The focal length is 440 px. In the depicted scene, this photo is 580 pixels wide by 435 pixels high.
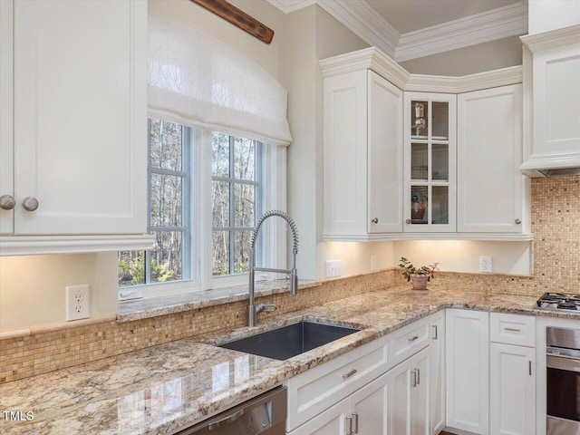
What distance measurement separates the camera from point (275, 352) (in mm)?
2123

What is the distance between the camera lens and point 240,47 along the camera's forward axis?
2.45 metres

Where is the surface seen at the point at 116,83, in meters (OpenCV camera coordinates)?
(-0.51, -0.39, 1.28)

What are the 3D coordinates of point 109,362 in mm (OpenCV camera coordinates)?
(-625, 503, 1521)

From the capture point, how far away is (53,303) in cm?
145

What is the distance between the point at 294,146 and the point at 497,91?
4.62 feet

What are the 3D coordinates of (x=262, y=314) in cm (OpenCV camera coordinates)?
(-14, 49, 223)

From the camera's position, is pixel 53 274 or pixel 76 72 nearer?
pixel 76 72

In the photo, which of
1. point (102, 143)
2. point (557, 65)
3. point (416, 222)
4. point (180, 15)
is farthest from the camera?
point (416, 222)

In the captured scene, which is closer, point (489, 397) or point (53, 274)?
point (53, 274)

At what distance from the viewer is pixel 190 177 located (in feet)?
7.37

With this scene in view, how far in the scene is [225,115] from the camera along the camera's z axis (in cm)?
226

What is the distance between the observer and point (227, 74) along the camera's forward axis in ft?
7.54

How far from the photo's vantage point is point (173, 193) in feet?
7.15

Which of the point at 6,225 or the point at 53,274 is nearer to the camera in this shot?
the point at 6,225

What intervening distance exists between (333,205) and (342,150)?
1.10 ft

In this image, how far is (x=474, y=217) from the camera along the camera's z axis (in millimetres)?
2980

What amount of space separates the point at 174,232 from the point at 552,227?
243 cm

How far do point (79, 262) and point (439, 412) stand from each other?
7.49 ft

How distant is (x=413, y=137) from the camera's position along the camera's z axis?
302 cm

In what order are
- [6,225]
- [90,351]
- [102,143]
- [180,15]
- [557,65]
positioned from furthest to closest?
[557,65]
[180,15]
[90,351]
[102,143]
[6,225]

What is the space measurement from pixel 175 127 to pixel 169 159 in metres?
0.17

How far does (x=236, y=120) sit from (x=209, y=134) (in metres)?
0.16
